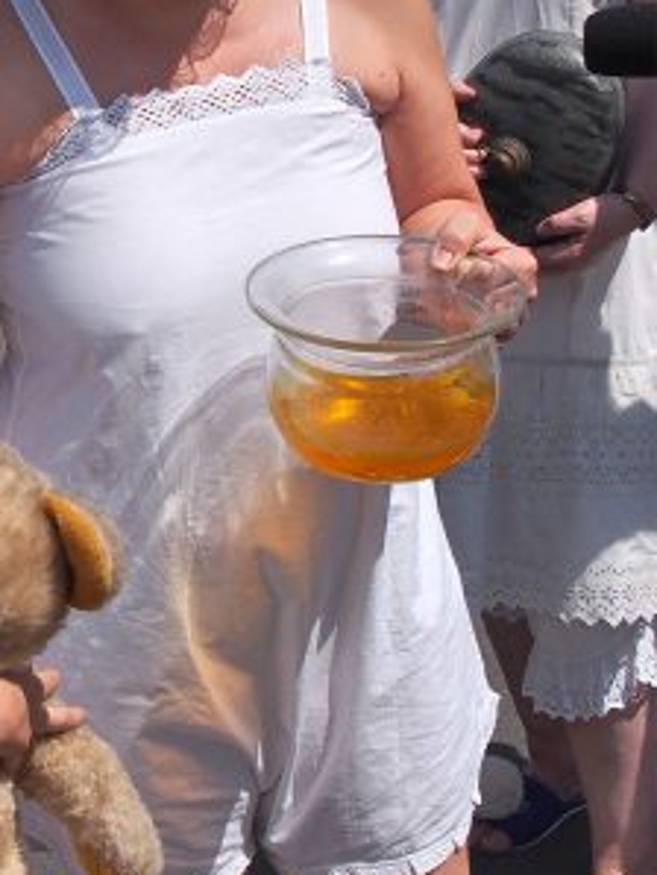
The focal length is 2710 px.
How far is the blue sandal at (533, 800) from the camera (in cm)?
460.5
